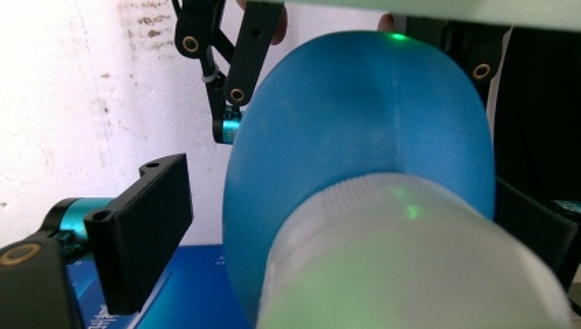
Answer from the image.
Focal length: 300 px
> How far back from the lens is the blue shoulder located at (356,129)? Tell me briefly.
Depth: 0.064m.
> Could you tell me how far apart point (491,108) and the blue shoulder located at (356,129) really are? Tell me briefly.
About 0.386m apart.
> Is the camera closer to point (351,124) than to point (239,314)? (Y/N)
Y.
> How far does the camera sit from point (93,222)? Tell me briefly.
Approximately 0.062m.
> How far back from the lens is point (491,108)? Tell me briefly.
I'd say 0.364m.
